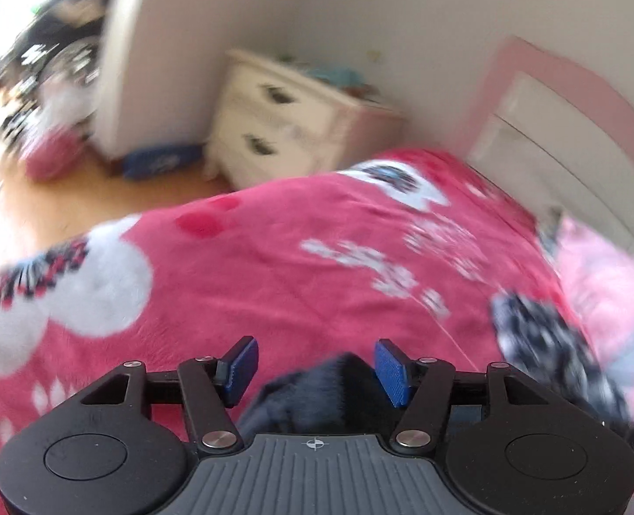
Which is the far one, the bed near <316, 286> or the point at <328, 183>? the point at <328, 183>
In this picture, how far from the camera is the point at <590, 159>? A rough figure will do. about 69 centimetres
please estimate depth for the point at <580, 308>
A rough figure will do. about 48 centimetres
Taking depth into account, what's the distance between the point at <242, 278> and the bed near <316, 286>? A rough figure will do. about 7 centimetres
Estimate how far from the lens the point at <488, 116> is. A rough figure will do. about 85 centimetres
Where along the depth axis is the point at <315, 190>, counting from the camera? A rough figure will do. about 46 centimetres
